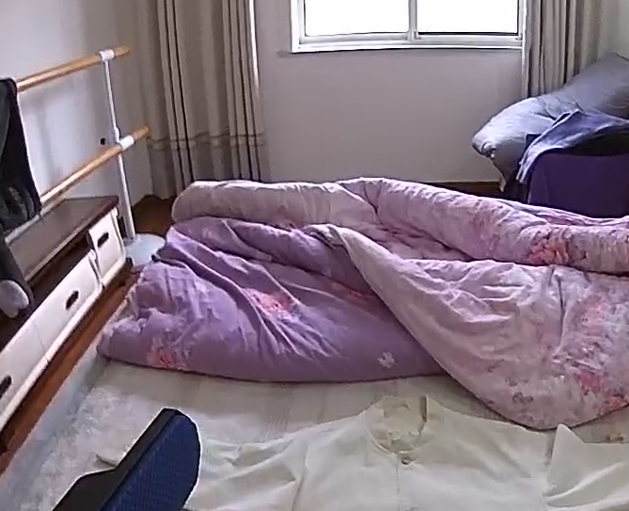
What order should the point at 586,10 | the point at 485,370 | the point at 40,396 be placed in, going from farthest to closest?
the point at 586,10, the point at 40,396, the point at 485,370

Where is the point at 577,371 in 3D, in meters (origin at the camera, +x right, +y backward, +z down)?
(0.492, -0.995, 0.223)

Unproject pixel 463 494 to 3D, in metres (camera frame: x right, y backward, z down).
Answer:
(0.232, -0.863, 0.393)

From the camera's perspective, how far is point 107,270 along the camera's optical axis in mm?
2513

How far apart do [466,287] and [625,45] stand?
8.582 feet

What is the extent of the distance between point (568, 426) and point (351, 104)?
2653mm

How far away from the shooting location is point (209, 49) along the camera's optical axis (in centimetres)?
323.3

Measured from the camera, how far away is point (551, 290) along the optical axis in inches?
45.44

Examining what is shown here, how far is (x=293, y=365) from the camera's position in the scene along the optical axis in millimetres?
1182

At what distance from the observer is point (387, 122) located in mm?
3311

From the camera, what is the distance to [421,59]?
3.151 m

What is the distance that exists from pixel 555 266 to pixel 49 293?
176.2 cm

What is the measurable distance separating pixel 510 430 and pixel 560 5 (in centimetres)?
272.7

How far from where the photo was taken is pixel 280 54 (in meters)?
3.269

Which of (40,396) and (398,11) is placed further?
(398,11)

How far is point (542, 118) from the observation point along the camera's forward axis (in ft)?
8.400

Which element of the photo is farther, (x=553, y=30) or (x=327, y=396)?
(x=553, y=30)

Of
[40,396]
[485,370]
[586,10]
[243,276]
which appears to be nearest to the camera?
[485,370]

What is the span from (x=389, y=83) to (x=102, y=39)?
174.7 cm

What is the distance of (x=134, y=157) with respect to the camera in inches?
133.96

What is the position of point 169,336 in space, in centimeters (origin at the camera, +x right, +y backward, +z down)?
(-32.9, -126.0, 17.8)

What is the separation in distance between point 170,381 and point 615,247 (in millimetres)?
1022
